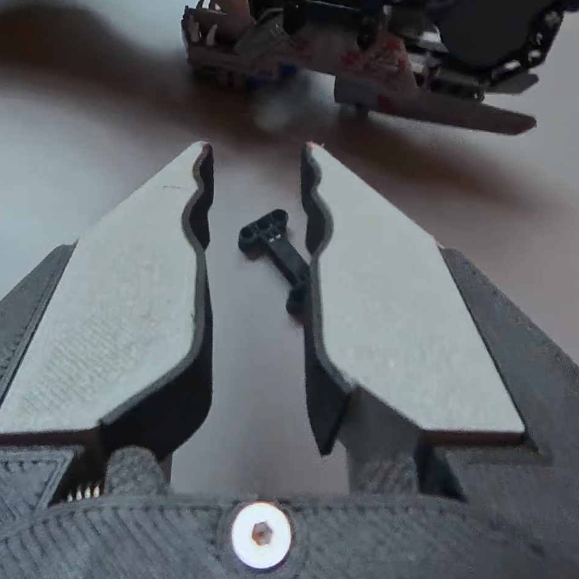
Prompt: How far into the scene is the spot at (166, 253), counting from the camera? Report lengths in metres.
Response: 0.092 m

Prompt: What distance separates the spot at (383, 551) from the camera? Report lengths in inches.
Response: 2.2 in

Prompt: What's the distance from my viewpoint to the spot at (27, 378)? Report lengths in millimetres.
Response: 71 mm

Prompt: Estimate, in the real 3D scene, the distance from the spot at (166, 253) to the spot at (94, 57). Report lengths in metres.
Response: 0.198 m

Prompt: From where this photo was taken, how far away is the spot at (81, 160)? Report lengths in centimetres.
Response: 20.7 cm

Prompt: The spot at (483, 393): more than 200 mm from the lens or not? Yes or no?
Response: no

